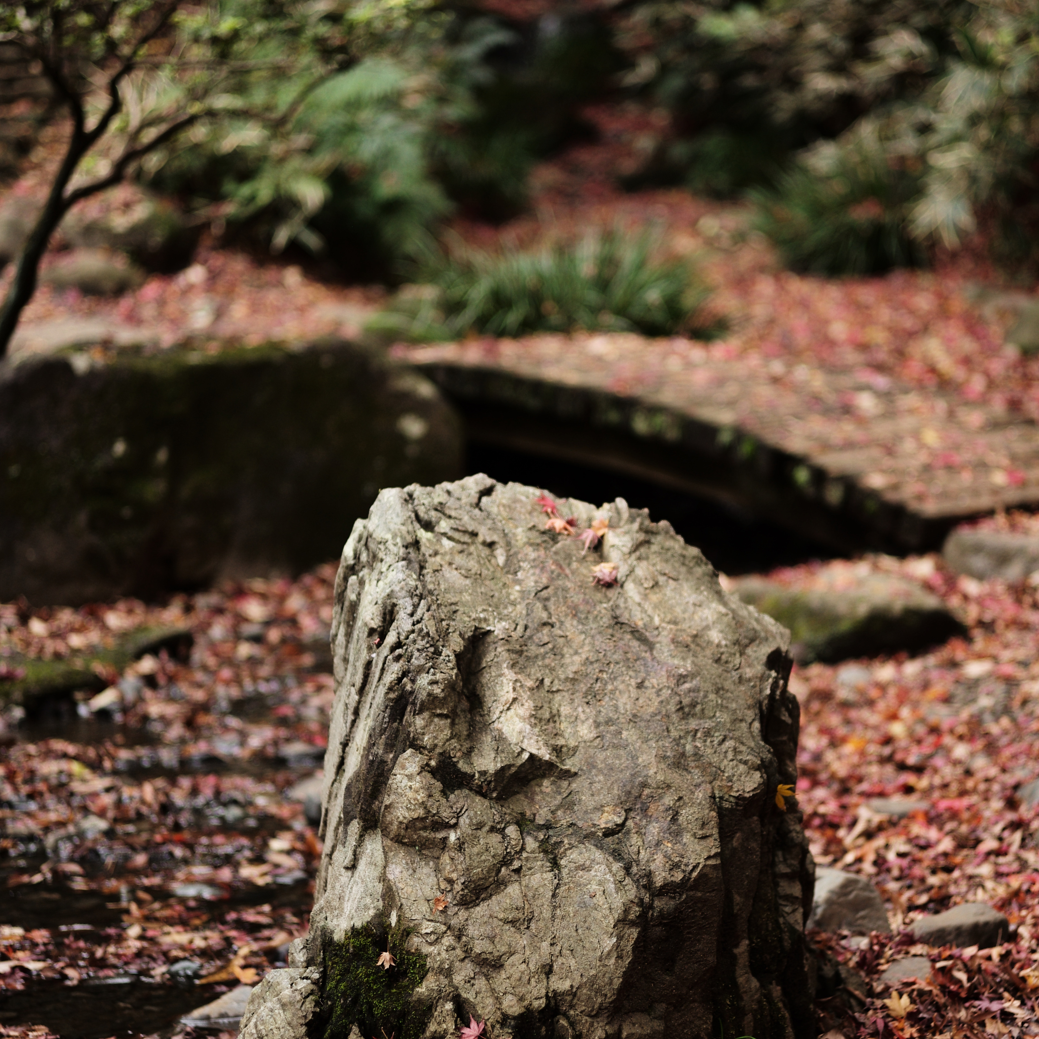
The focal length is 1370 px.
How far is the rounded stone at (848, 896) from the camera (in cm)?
386.7
